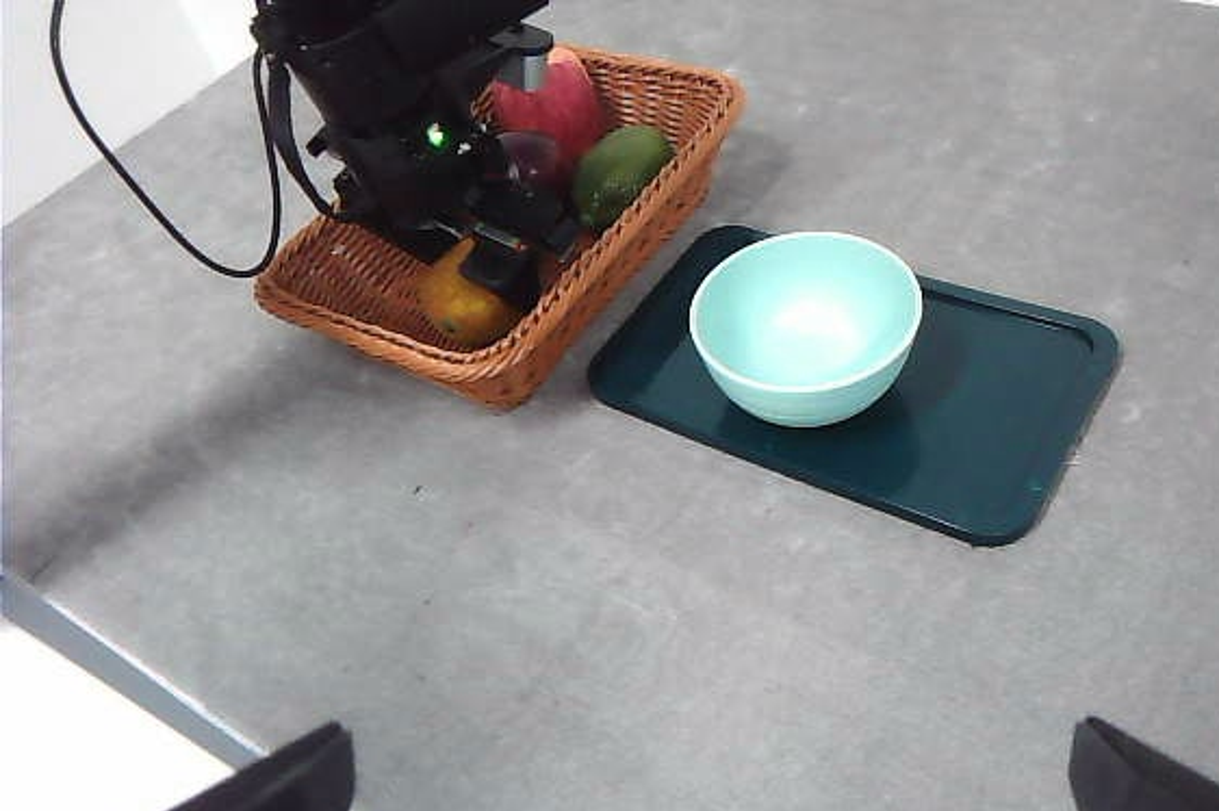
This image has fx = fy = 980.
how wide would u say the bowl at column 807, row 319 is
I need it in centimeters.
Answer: About 11.6 centimeters
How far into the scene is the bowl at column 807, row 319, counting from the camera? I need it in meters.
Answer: About 0.559 meters
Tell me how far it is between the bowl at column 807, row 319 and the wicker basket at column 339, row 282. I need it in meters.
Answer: About 0.296 meters
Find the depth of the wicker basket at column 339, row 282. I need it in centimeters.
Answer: About 61.5 centimeters
